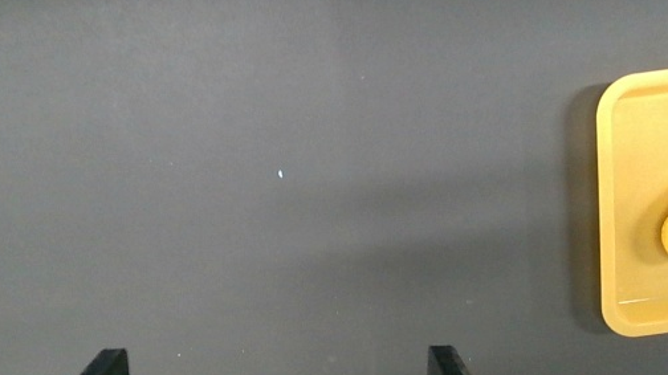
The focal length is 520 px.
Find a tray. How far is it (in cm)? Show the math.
Position in the image: (640, 155)
Edge pixels: (664, 70), (664, 331)
Size in the image = 331 - 70 = 261 px
Actual size ≈ 26.4 cm
Depth = focal length × actual size / size in the image = 520 × 26.4 / 261 = 52.6 cm
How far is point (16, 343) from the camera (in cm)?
52.8
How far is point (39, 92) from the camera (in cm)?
48.5
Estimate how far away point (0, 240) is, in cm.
50.8
